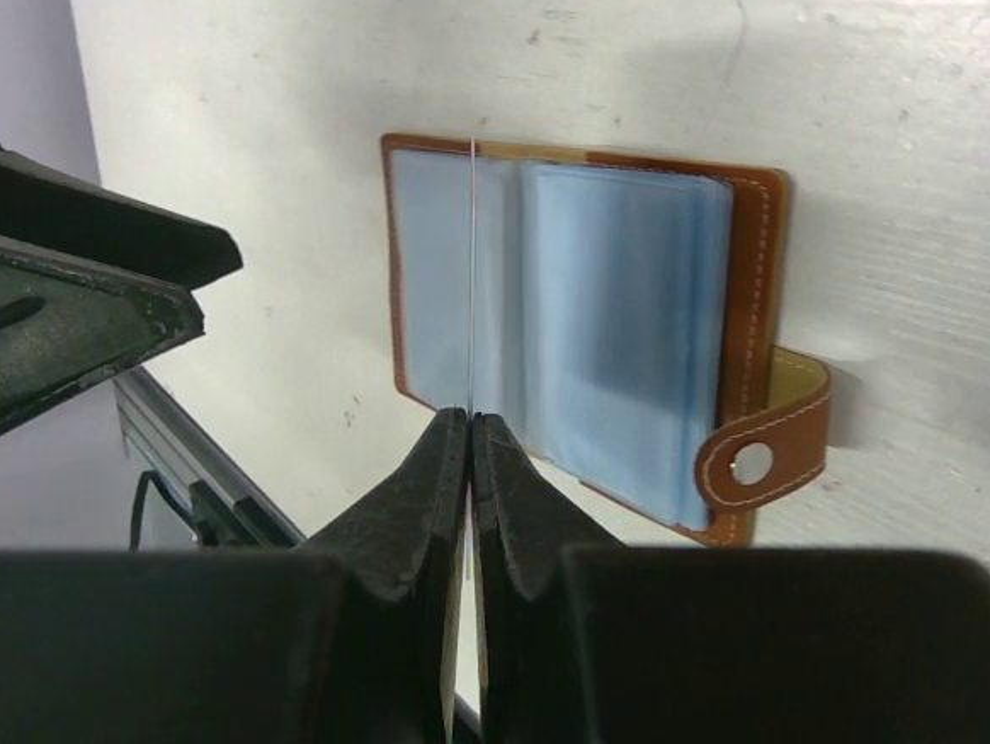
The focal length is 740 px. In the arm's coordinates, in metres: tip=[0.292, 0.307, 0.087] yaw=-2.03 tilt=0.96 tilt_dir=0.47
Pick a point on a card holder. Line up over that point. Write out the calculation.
Card holder: pixel (611, 249)
Spot straight below the gripper: (671, 342)
Gap right in the picture ≈ -0.020 m
Gap up in the picture ≈ 0.021 m
Picture right, in the arm's axes = (cos(yaw), sin(yaw)) = (cos(-2.03), sin(-2.03)) = (-0.443, -0.896)
Picture up, in the arm's axes = (-sin(yaw), cos(yaw)) = (0.896, -0.443)
Move = gap right × picture right + gap up × picture up = -0.020 × (-0.443, -0.896) + 0.021 × (0.896, -0.443) = (0.028, 0.009) m
New position = tip + move = (0.292, 0.307) + (0.028, 0.009) = (0.320, 0.316) m
Length of the move = √(0.028² + 0.009²) = 0.029 m
Lined up to begin with (within 0.02 m)? 0.029 ≥ 0.02, so no
